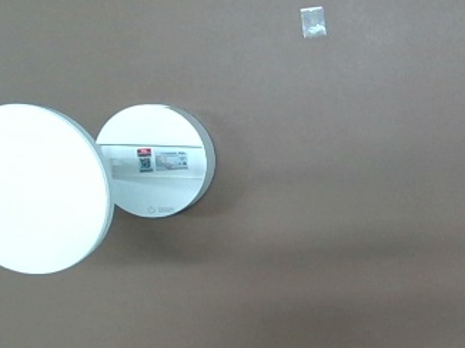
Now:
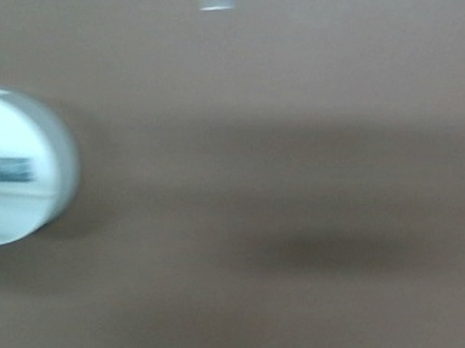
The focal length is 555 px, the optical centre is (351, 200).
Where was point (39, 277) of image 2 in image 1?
[185, 248]
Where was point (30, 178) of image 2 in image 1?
[185, 167]
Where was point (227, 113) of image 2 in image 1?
[324, 110]
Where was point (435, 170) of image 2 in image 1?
out of view
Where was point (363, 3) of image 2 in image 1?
[417, 24]
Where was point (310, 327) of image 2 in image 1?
[393, 276]
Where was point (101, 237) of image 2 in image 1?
[232, 212]
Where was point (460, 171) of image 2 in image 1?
out of view
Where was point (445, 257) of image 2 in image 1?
out of view
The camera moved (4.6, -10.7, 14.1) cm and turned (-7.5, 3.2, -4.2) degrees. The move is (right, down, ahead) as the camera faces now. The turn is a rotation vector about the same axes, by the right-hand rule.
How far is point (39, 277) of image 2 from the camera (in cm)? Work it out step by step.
Same point in image 1: (185, 248)
Lens distortion: small
With the camera's turn undone = (185, 248) rotated by (7.5, -3.2, 4.2) degrees = (150, 162)
Disparity in y = 162 - 277 = -115 px
Pixels from centre = 162 - 200 = -38 px
Depth = (focal length * move down - pixels from centre * move ahead) / disparity = (555 * (-10.7) - (-38) * 14.1) / (-115) = (-5938.5 - (-535.8)) / (-115) = -5402.7 / (-115) = 47.0 cm
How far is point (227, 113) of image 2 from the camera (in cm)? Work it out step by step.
Same point in image 1: (324, 110)
Lens distortion: small
With the camera's turn undone = (324, 110) rotated by (7.5, -3.2, 4.2) degrees = (301, 30)
Disparity in y = 30 - 113 = -83 px
Pixels from centre = 30 - 200 = -170 px
Depth = (focal length * move down - pixels from centre * move ahead) / disparity = (555 * (-10.7) - (-170) * 14.1) / (-83) = (-5938.5 - (-2397)) / (-83) = -3541.5 / (-83) = 42.7 cm
